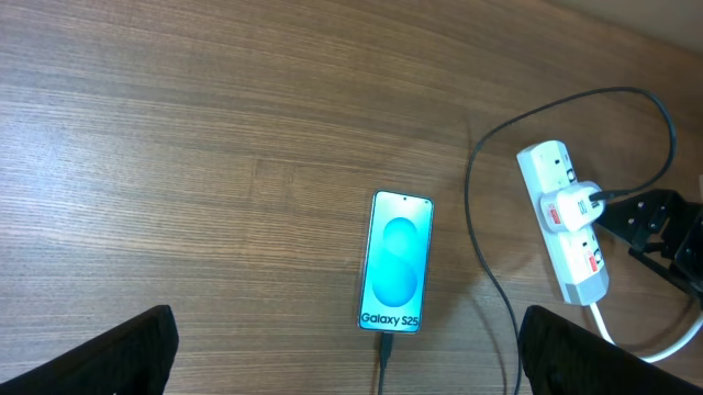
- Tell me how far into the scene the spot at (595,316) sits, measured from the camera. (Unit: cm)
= 45.0
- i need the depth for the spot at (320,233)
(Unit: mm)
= 367
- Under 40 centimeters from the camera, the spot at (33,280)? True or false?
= True.
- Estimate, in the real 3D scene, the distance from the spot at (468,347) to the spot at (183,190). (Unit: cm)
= 34.9
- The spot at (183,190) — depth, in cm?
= 33.2
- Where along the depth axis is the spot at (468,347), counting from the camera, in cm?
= 40.6
